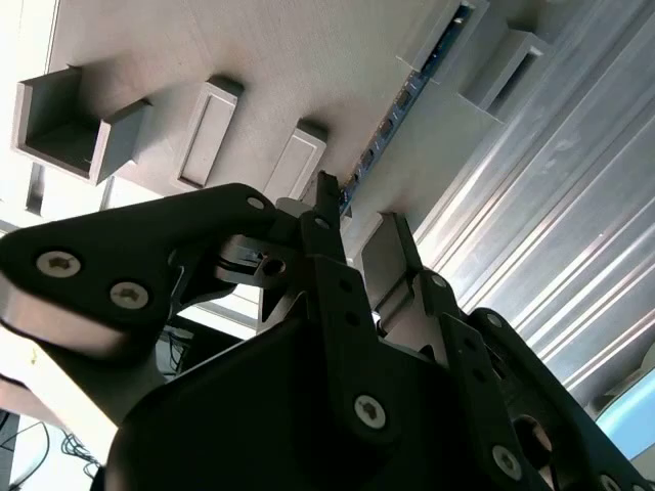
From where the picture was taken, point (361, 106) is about 20.3 cm away.
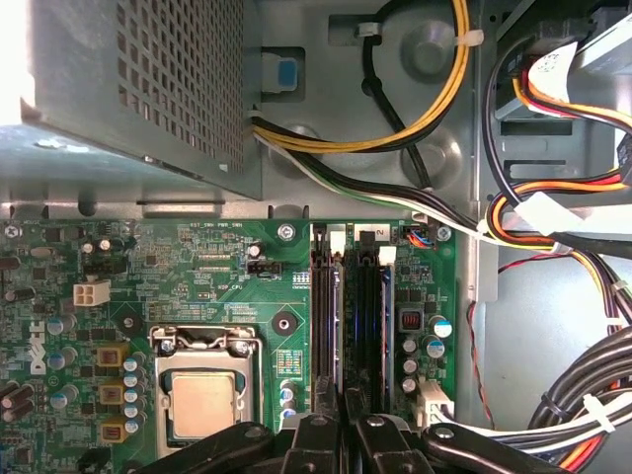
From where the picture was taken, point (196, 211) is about 18.8 cm away.
